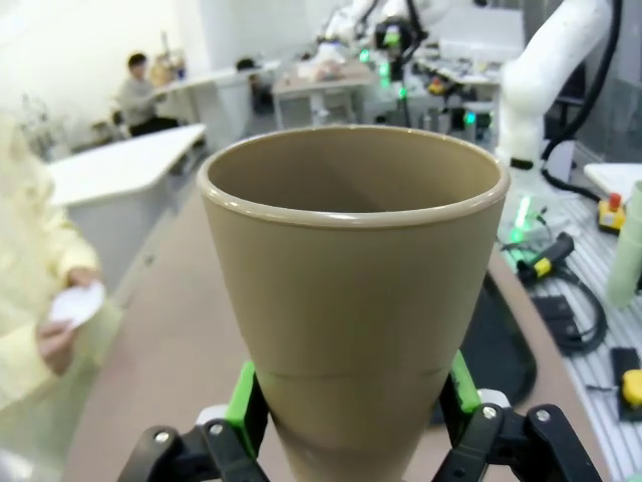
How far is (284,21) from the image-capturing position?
4.175 meters

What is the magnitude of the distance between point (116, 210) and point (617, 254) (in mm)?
1514

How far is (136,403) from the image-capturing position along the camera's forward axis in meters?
0.381

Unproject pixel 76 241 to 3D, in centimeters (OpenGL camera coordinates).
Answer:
(-42.9, 1.0, -55.3)

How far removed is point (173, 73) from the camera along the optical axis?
10.992 ft

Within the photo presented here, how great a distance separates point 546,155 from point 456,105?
1.498 meters

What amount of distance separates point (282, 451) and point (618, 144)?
3635mm

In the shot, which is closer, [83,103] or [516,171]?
[516,171]

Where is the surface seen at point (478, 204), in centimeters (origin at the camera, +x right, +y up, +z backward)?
(3.0, 0.8, -6.5)

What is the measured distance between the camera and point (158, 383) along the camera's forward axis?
406 millimetres

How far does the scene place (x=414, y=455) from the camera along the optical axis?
30.6 cm

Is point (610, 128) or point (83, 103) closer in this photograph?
point (610, 128)

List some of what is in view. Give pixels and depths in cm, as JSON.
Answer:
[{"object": "cup", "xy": [355, 291], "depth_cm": 6.8}]

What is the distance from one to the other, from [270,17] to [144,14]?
1.616 meters

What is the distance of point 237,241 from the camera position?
0.072m

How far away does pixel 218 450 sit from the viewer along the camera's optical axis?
82 millimetres

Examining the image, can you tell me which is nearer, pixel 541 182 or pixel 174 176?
pixel 541 182

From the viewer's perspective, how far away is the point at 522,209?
2.510 feet
